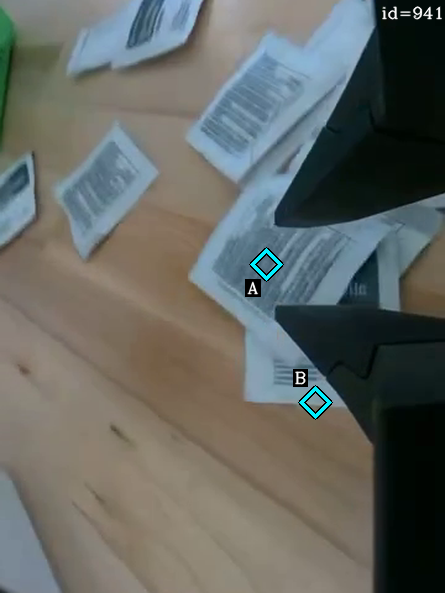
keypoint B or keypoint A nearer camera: Keypoint B.
